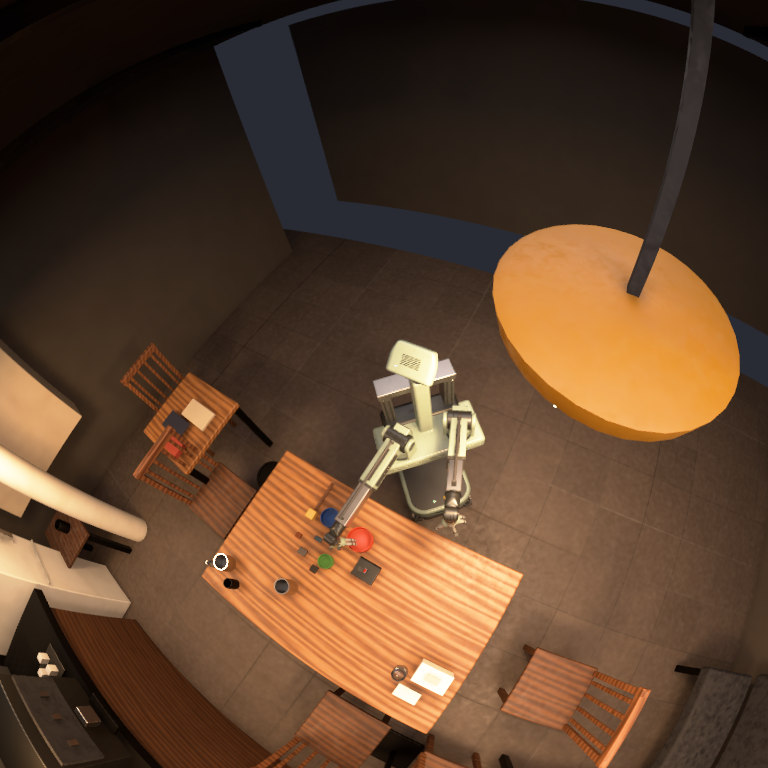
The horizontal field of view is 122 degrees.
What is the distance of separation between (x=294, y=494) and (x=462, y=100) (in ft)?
14.60

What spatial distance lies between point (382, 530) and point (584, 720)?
2.27m

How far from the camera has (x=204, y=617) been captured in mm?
2429

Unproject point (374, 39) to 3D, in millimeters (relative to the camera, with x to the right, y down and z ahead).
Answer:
(-116, -4193, 2985)

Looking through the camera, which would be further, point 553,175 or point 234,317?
point 234,317

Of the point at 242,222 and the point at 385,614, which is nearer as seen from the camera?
the point at 385,614

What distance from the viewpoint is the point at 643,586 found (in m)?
2.02

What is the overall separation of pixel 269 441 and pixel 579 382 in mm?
3138

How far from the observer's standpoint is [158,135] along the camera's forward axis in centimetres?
255.5

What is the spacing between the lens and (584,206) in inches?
140.89

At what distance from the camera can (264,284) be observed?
469.5 cm

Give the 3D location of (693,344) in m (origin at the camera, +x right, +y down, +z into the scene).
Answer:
(0.501, -0.064, 0.433)

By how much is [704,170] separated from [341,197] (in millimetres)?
5399

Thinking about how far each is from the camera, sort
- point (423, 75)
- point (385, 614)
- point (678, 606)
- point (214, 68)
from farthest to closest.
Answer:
point (423, 75)
point (214, 68)
point (678, 606)
point (385, 614)

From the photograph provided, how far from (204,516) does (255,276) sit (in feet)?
10.86

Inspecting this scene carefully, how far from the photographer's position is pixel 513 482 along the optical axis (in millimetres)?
2742

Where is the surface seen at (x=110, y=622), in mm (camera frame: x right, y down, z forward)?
(-2428, 2117, 2056)

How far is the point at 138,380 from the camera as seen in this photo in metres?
3.55

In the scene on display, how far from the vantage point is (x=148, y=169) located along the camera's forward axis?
2.67 metres

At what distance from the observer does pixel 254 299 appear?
4549 millimetres

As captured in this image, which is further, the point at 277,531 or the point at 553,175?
the point at 553,175

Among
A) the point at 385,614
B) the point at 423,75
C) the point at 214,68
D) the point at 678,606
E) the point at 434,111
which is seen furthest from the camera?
the point at 434,111

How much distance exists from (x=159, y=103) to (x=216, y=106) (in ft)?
2.39
